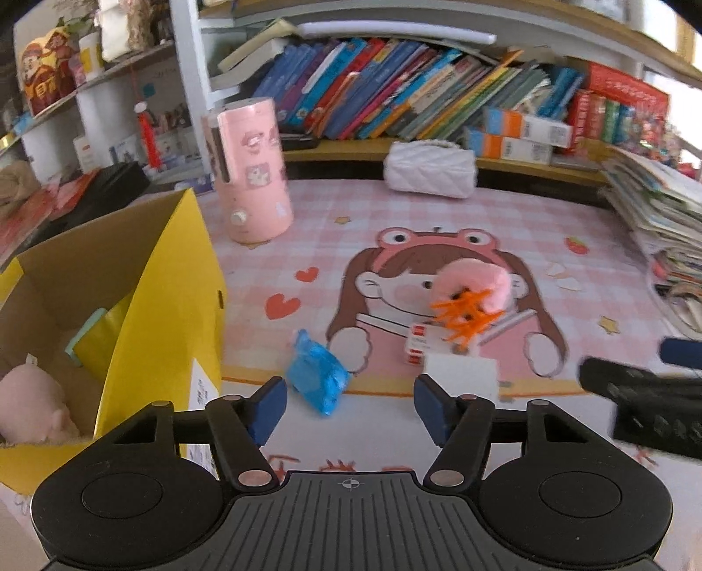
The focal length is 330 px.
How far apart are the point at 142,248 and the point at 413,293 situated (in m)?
0.250

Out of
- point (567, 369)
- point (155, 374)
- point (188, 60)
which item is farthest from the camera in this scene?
point (188, 60)

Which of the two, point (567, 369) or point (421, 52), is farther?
point (421, 52)

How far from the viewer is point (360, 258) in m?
0.336

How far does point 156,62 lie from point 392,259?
879 millimetres

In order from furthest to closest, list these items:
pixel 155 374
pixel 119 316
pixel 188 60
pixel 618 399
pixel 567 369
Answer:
1. pixel 188 60
2. pixel 567 369
3. pixel 119 316
4. pixel 155 374
5. pixel 618 399

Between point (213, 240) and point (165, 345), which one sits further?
point (213, 240)

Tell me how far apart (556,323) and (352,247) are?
222 mm

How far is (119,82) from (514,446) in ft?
3.499

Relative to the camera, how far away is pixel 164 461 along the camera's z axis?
0.195 ft

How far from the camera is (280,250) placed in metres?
0.357

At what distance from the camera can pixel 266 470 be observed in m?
0.062

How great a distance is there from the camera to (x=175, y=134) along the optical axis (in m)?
0.635

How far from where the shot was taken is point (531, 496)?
0.049m

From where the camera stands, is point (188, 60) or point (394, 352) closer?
point (394, 352)

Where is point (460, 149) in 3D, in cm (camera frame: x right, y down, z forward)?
(15.3, -22.0, 41.6)

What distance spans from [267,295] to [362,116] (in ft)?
1.238

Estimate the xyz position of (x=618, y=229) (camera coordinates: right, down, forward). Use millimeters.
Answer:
(406, -112, 370)

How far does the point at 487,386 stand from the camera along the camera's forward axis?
0.626 feet

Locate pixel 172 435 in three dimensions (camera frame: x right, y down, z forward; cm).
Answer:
(-4.7, 3.4, 7.1)

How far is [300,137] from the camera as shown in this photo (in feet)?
1.660

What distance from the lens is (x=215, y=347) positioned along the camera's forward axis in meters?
0.239

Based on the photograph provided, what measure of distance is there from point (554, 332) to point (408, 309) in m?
0.134
